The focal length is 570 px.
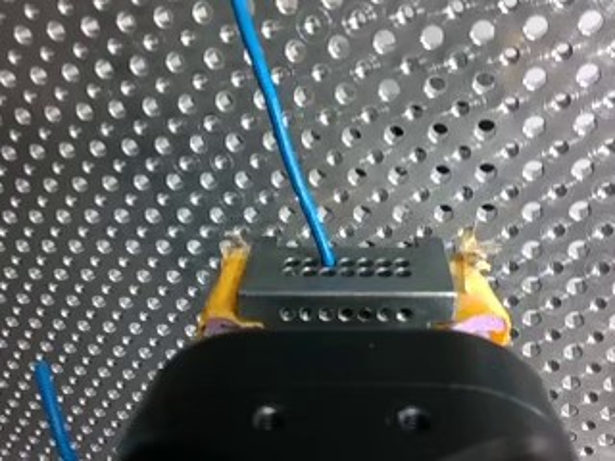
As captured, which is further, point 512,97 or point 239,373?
point 512,97

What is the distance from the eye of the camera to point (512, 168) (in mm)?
250

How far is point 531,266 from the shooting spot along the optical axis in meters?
0.270

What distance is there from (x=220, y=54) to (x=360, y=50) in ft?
0.219

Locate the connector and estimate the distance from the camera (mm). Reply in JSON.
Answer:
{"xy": [343, 289], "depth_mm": 116}

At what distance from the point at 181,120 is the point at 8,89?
99 mm

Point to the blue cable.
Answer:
[285, 145]

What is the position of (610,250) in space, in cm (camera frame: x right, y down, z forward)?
(13.7, 0.9, 25.4)

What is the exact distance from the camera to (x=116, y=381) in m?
0.413

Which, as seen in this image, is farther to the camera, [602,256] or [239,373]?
[602,256]

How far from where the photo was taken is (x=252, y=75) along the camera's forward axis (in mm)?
267

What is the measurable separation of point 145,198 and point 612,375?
0.264 m

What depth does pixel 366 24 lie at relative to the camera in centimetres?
24.0

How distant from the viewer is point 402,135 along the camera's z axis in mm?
258

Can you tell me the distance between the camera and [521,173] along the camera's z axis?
0.250m

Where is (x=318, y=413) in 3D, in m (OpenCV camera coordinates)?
(0.001, 0.023, 0.073)

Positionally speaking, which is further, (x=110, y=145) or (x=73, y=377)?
(x=73, y=377)

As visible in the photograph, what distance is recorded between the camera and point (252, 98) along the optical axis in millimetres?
273

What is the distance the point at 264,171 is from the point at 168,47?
0.072 metres
